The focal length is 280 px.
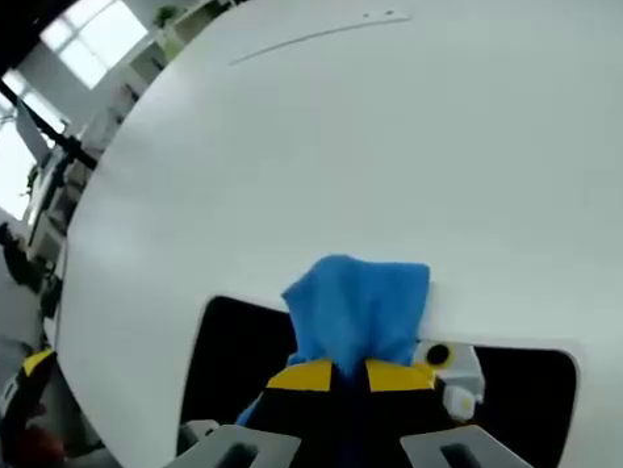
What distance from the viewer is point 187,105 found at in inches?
15.27

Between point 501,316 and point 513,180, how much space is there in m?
0.083

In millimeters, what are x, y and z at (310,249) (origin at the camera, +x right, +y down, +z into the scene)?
(0, 9, 174)

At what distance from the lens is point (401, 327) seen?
106 mm

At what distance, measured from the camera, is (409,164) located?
0.555ft

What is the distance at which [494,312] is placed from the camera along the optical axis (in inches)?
4.44

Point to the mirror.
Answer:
(235, 355)

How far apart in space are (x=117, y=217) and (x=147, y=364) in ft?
0.788

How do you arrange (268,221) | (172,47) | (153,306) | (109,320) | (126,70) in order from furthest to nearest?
(126,70), (172,47), (109,320), (153,306), (268,221)

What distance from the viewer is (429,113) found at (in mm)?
180

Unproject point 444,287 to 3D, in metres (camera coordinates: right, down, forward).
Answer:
(0.069, 0.028, 0.130)

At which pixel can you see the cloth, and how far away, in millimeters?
(355, 309), 110 millimeters

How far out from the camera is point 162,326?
20.4 centimetres

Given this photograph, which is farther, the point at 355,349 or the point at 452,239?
the point at 452,239

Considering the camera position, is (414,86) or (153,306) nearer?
(414,86)

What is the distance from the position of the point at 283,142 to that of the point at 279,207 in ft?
0.220

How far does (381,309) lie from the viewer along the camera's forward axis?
0.110 meters

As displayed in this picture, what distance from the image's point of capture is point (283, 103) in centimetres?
26.1

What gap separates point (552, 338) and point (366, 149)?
0.171 metres
